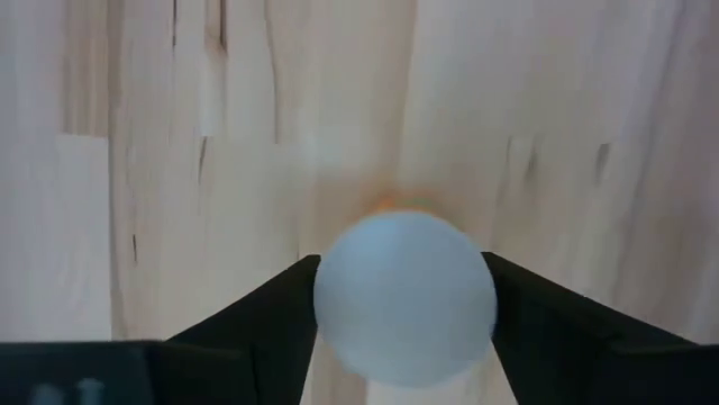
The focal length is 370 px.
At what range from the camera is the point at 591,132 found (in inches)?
5.64

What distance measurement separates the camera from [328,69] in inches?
5.88

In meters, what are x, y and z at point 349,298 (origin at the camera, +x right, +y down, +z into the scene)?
(-0.003, 0.023, 0.090)

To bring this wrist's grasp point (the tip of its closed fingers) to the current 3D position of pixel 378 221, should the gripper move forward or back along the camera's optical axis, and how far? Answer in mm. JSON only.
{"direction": "back", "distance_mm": 20}

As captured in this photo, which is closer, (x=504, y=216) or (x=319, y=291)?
(x=319, y=291)

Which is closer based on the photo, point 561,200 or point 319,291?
point 319,291

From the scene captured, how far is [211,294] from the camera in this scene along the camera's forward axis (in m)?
0.17

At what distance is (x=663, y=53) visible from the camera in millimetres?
136

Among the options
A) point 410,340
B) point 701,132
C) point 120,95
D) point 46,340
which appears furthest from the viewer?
point 46,340

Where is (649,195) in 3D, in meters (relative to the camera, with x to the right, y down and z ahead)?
(0.115, -0.004, 0.145)

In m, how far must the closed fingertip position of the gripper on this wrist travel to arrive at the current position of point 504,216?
0.07

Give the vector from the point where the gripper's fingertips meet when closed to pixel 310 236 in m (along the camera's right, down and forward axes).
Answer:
(-0.033, -0.005, 0.052)

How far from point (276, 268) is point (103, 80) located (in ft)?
0.37

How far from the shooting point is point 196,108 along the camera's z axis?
15.7 cm

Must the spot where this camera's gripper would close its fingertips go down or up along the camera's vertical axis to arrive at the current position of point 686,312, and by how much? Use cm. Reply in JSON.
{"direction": "down", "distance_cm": 2.5}

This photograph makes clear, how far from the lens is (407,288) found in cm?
8.8

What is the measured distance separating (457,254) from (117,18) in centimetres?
17.2

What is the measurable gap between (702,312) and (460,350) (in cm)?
13.3

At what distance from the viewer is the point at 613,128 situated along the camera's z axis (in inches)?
5.59

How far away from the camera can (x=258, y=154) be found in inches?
6.22

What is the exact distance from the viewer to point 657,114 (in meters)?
0.14

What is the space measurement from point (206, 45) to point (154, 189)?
0.07 meters

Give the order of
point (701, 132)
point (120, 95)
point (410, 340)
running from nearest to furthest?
1. point (410, 340)
2. point (701, 132)
3. point (120, 95)

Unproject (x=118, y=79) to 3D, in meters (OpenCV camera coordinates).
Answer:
(-0.108, -0.056, 0.159)

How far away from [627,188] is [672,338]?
0.11 metres

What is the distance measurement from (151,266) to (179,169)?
50 millimetres

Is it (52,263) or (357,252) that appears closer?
(357,252)
